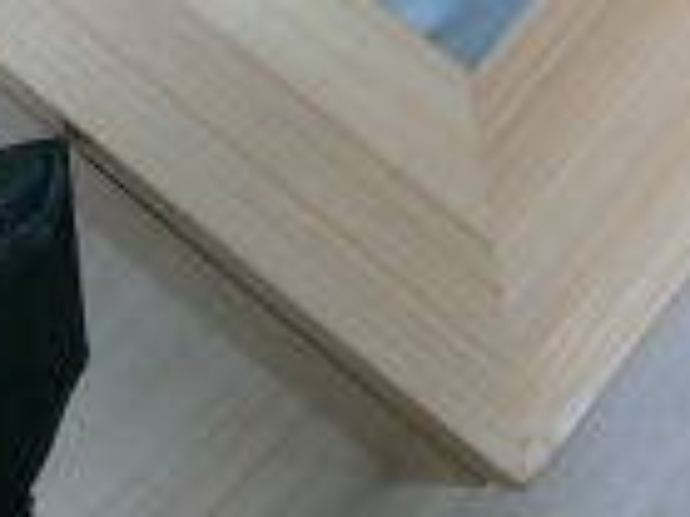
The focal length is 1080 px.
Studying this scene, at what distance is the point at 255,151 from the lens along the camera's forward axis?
9.9cm

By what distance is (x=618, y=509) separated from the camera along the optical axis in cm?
16.7

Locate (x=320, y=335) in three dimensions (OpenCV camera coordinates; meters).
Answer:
(-0.002, 0.007, 0.099)

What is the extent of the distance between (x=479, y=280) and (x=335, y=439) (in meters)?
0.08

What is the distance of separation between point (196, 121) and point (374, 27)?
19 millimetres

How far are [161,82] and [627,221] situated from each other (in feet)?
0.15

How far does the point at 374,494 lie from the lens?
0.17m

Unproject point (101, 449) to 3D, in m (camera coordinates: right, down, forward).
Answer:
(-0.037, 0.029, 0.166)

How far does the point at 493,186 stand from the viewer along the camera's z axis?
10.0 cm

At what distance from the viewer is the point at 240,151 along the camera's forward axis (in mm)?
99

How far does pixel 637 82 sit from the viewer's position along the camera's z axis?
10.3 cm

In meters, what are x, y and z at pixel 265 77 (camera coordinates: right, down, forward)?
(-0.007, -0.017, 0.100)

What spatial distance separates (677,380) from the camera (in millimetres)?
171

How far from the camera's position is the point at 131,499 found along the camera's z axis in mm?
165

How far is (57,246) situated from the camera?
96 mm

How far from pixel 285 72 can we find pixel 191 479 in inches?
3.34

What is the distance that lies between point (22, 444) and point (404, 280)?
0.116ft

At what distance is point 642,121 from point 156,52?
0.152 ft
